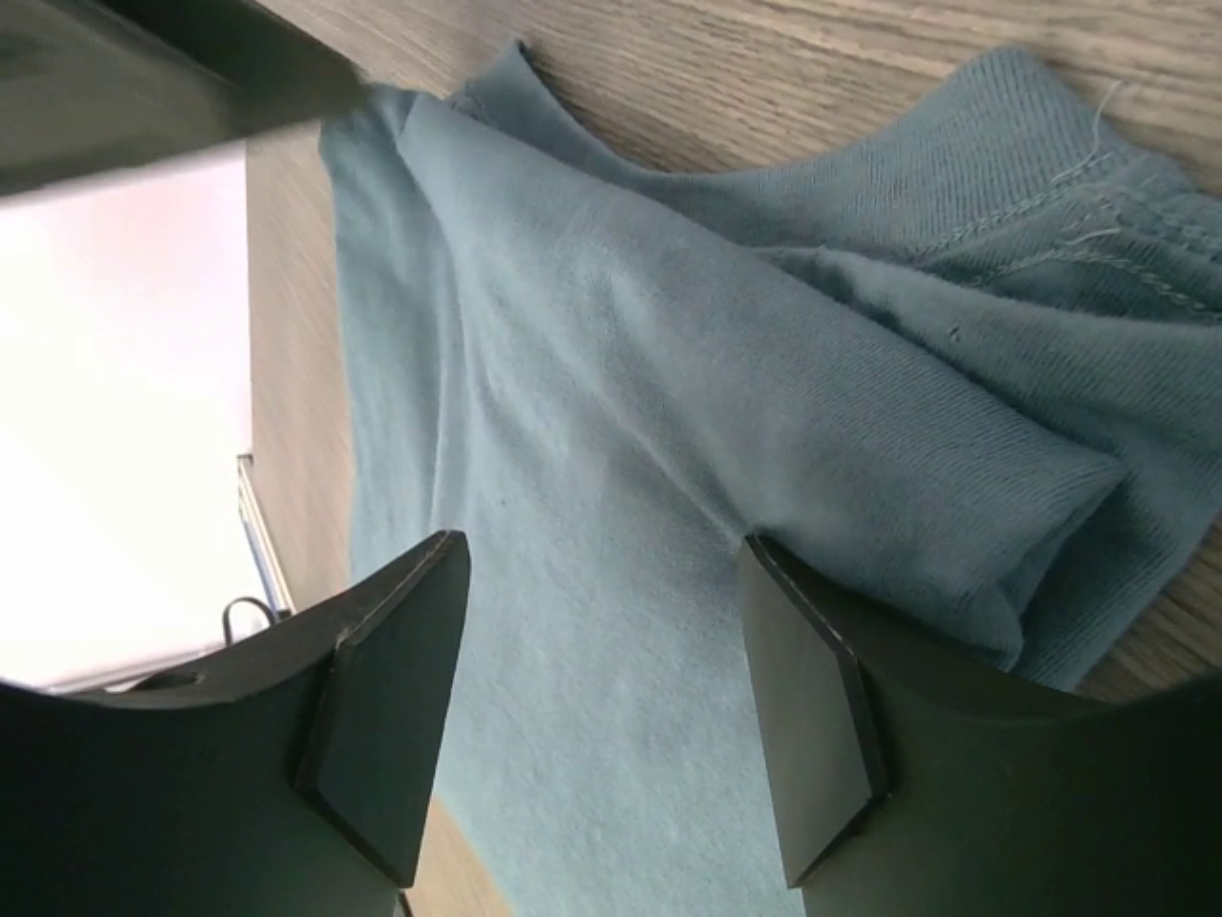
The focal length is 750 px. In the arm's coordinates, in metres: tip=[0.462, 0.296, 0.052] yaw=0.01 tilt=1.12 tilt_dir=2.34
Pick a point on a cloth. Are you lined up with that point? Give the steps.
Cloth: pixel (919, 354)
Spot straight below the gripper: (661, 536)
Gap right in the image ≈ 0.056 m
Gap up in the image ≈ 0.040 m
Image right, in the arm's axes = (cos(yaw), sin(yaw)) = (cos(0.01), sin(0.01)) = (1.000, 0.010)
Image up, in the arm's axes = (-sin(yaw), cos(yaw)) = (-0.010, 1.000)
Move = gap right * image right + gap up * image up = 0.056 * (1.000, 0.010) + 0.040 * (-0.010, 1.000) = (0.056, 0.041) m
Goal = tip + move = (0.462, 0.296) + (0.056, 0.041) = (0.518, 0.337) m
Length of the move = sqrt(0.056^2 + 0.041^2) = 0.069 m
Lined up (within 0.02 m)? 0.069 >= 0.02, so no
